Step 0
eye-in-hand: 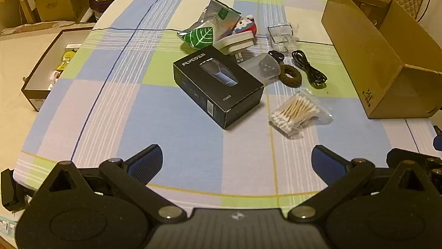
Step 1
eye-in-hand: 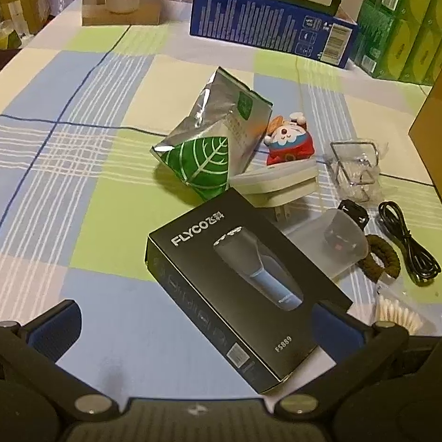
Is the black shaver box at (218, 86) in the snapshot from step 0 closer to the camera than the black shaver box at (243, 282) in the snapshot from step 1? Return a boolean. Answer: false
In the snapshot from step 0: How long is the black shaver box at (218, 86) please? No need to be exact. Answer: 0.13 meters
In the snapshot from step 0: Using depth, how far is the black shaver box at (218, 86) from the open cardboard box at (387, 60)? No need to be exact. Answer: 0.28 meters
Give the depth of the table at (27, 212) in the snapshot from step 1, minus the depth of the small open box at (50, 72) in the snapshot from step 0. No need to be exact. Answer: -0.37 meters
